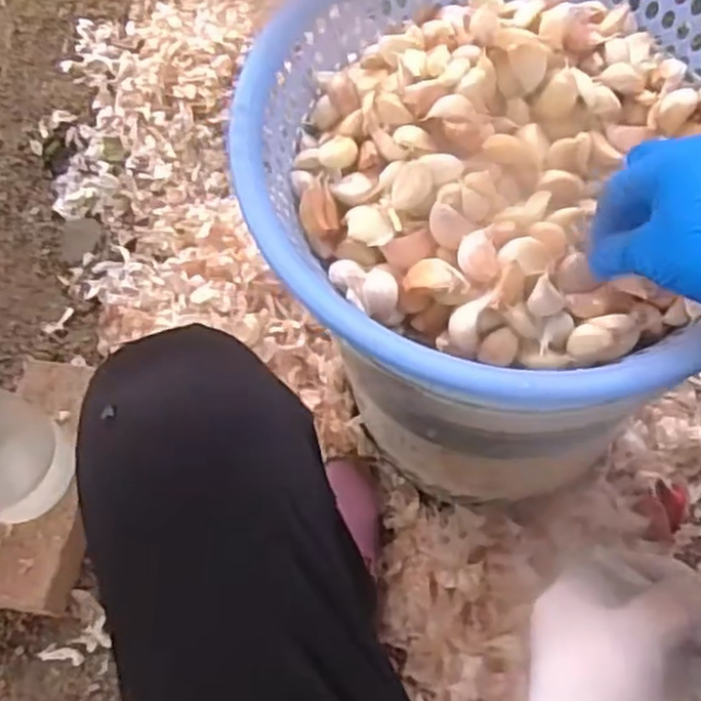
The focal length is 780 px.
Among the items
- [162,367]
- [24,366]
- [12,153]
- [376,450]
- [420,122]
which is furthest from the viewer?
[12,153]

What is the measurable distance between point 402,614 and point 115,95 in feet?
2.470

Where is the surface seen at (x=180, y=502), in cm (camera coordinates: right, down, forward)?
(-7.6, 6.6, 35.5)

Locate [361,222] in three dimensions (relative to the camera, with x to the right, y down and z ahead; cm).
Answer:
(0.6, -8.0, 47.4)

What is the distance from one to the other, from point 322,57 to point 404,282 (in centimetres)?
18.9

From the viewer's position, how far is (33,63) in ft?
3.548

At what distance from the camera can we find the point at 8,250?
0.958 m

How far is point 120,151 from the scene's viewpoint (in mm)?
988

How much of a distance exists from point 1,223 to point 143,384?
743 millimetres

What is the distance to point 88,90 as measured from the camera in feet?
3.484

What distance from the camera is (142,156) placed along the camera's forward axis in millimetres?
982

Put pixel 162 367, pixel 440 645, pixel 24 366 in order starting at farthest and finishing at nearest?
pixel 24 366 > pixel 440 645 > pixel 162 367

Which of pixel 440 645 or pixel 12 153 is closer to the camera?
pixel 440 645

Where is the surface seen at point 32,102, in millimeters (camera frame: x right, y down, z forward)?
(-442, -346, 1054)

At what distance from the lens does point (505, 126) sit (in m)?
0.490

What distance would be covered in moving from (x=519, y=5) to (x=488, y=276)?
20.6 cm

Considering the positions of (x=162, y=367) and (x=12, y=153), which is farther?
(x=12, y=153)

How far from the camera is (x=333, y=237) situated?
487 millimetres

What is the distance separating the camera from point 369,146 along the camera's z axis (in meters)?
0.489

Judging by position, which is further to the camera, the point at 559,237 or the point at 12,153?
the point at 12,153

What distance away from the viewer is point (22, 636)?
2.481ft

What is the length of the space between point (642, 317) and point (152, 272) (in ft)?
1.995

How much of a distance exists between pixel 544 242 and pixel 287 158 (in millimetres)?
177
